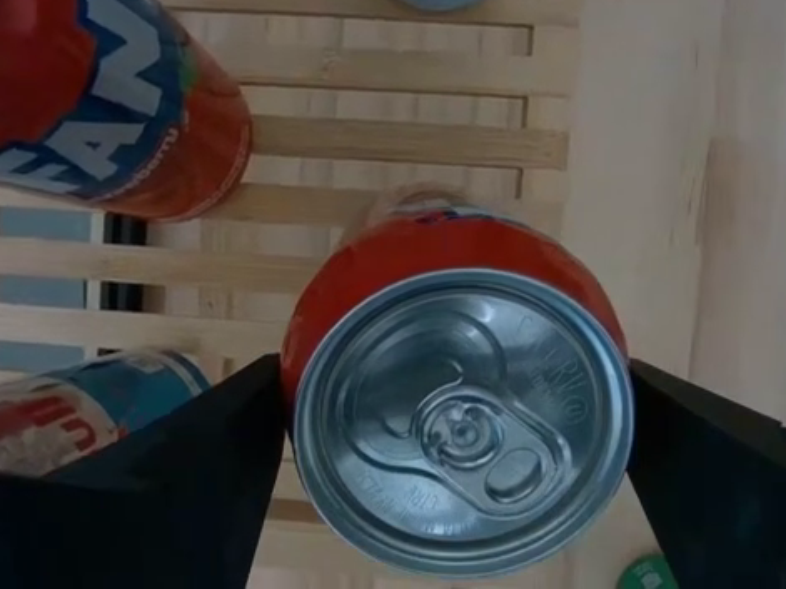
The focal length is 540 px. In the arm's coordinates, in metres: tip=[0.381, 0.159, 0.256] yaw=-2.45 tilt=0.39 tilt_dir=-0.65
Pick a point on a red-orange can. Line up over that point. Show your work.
Red-orange can: pixel (456, 377)
Going straight down, the gripper lands at: (464, 388)
Gap right in the picture ≈ -0.001 m
Gap up in the picture ≈ 0.006 m
Picture right, in the arm's axes = (cos(yaw), sin(yaw)) = (cos(-2.45), sin(-2.45)) = (-0.770, -0.638)
Picture up, in the arm's axes = (-sin(yaw), cos(yaw)) = (0.638, -0.770)
Move = gap right × picture right + gap up × picture up = -0.001 × (-0.770, -0.638) + 0.006 × (0.638, -0.770) = (0.005, -0.004) m
Goal = tip + move = (0.381, 0.159) + (0.005, -0.004) = (0.386, 0.155) m
Length of the move = √(0.005² + (-0.004)²) = 0.006 m
Lined up before moving (within 0.02 m)? 0.006 < 0.02, so yes
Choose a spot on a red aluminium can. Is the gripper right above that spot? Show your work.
Red aluminium can: pixel (55, 95)
Going straight down, the gripper lands at: (464, 388)
Gap right in the picture ≈ -0.079 m
Gap up in the picture ≈ 0.059 m
Picture right, in the arm's axes = (cos(yaw), sin(yaw)) = (cos(-2.45), sin(-2.45)) = (-0.770, -0.638)
Picture up, in the arm's axes = (-sin(yaw), cos(yaw)) = (0.638, -0.770)
Move = gap right × picture right + gap up × picture up = -0.079 × (-0.770, -0.638) + 0.059 × (0.638, -0.770) = (0.098, 0.005) m
Goal = tip + move = (0.381, 0.159) + (0.098, 0.005) = (0.479, 0.164) m
Length of the move = √(0.098² + 0.005²) = 0.098 m
Lined up (within 0.02 m)? 0.098 ≥ 0.02, so no
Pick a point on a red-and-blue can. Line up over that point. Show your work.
Red-and-blue can: pixel (27, 424)
Going straight down, the gripper lands at: (464, 388)
Gap right in the picture ≈ -0.100 m
Gap up in the picture ≈ -0.009 m
Picture right, in the arm's axes = (cos(yaw), sin(yaw)) = (cos(-2.45), sin(-2.45)) = (-0.770, -0.638)
Picture up, in the arm's axes = (-sin(yaw), cos(yaw)) = (0.638, -0.770)
Move = gap right × picture right + gap up × picture up = -0.100 × (-0.770, -0.638) + (-0.009) × (0.638, -0.770) = (0.071, 0.071) m
Goal = tip + move = (0.381, 0.159) + (0.071, 0.071) = (0.452, 0.230) m
Length of the move = √(0.071² + 0.071²) = 0.100 m
Lined up before moving (within 0.02 m)? 0.100 ≥ 0.02, so no
